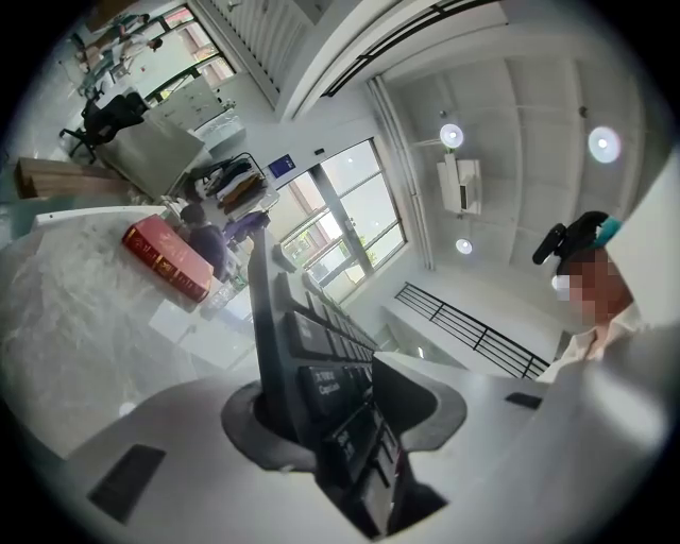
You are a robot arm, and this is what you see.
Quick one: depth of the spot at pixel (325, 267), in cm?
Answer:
Close to 367.6 centimetres.
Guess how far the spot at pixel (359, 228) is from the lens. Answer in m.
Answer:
3.689 metres or so.
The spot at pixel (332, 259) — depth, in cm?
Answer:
About 367.0 centimetres.
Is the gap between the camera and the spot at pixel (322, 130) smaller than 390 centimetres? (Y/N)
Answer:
Y
